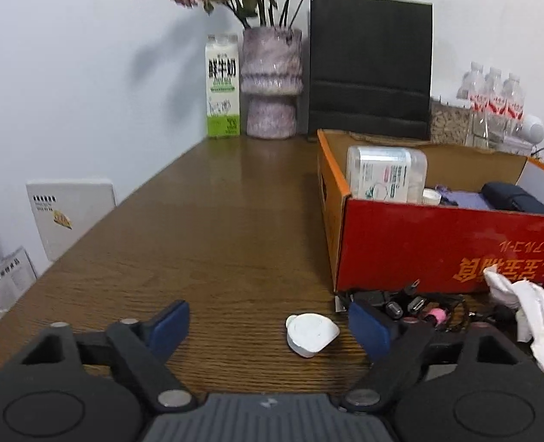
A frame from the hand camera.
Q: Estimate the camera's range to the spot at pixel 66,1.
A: 65.1 cm.
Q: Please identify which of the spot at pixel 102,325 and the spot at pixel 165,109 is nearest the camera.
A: The spot at pixel 102,325.
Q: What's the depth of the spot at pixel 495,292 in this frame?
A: 18.8 cm.
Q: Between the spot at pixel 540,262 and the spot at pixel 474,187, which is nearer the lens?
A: The spot at pixel 540,262.
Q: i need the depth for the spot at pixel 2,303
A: 94.8 cm.
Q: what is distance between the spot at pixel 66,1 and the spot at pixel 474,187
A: 113.2 cm.
